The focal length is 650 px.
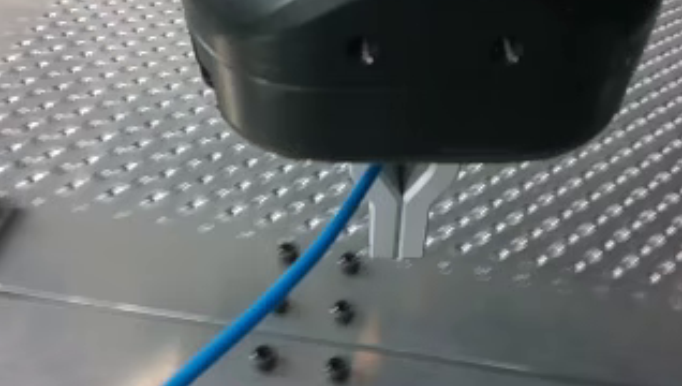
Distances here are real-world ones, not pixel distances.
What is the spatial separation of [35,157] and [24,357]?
0.411ft

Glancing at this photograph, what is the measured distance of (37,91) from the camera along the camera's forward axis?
0.386 m

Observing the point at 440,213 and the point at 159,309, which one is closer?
the point at 159,309

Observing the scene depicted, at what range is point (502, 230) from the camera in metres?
0.348

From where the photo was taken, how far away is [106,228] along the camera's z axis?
0.312 metres

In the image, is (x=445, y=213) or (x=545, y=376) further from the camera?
(x=445, y=213)

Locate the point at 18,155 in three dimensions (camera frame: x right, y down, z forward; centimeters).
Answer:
(-16.7, -1.9, 34.2)

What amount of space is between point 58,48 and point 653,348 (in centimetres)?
38.5

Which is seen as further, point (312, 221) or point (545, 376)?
point (312, 221)

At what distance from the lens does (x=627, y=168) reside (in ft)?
1.337

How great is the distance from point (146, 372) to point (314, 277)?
0.086 metres

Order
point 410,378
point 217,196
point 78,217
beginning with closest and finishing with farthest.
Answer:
point 410,378 < point 78,217 < point 217,196

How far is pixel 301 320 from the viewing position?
11.26 inches

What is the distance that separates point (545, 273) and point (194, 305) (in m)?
0.173

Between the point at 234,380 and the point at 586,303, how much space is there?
173 mm

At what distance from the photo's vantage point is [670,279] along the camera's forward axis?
0.337m

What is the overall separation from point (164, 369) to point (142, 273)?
0.172 ft

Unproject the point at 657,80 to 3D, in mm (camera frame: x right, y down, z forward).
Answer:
(242, -86, 499)

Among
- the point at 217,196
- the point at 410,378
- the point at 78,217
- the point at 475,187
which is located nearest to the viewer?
the point at 410,378

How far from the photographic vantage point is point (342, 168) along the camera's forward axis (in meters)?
0.370

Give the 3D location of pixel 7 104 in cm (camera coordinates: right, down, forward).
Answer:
(-18.8, -5.0, 37.3)

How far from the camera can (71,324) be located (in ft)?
0.882

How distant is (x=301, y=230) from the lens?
0.328 meters
